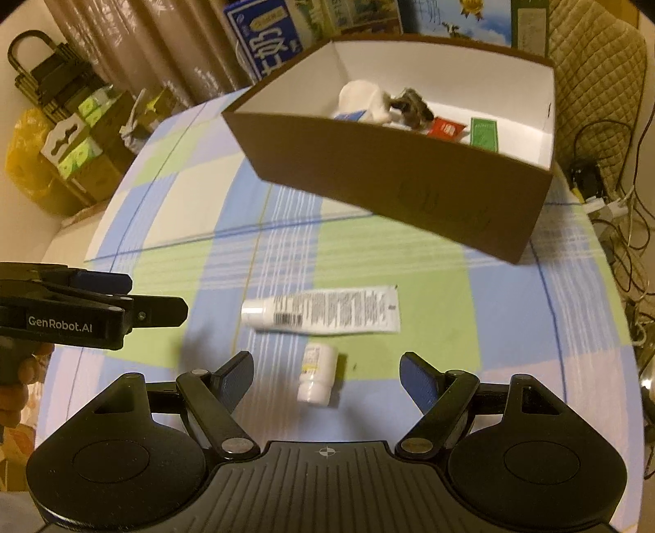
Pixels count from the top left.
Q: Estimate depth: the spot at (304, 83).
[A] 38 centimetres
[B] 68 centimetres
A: [A]
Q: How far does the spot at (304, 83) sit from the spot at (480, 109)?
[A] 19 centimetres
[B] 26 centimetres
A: [B]
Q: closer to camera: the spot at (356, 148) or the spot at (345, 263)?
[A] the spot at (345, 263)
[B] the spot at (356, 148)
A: [B]
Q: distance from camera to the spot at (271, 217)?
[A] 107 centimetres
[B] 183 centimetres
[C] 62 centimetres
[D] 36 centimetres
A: [D]
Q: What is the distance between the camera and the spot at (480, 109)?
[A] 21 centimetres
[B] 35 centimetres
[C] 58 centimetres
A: [B]
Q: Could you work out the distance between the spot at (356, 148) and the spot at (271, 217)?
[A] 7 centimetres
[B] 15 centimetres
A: [B]
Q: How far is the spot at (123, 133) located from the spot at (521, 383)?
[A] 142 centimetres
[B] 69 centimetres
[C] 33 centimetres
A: [A]
